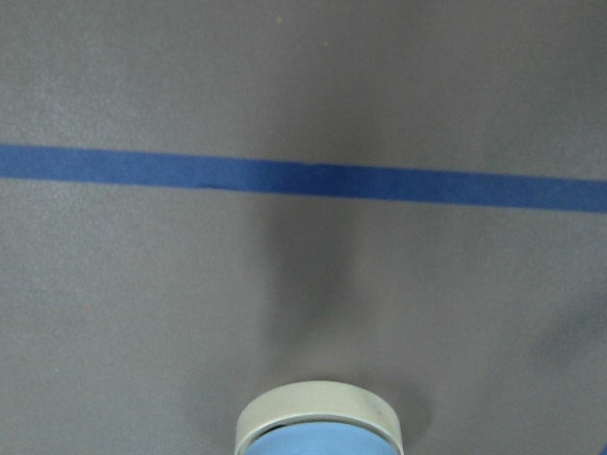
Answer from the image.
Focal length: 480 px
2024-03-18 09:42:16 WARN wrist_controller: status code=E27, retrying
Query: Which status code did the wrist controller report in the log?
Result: Status code E27
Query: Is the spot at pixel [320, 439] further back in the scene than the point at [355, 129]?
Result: Yes
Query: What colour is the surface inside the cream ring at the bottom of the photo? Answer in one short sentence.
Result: It is light blue.
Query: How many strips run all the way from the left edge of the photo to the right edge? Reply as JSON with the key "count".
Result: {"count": 1}
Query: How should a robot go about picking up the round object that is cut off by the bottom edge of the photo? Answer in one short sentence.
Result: Move to bring all of it into view, then grip it gently by its outer rim.
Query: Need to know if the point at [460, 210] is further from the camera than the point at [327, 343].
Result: No
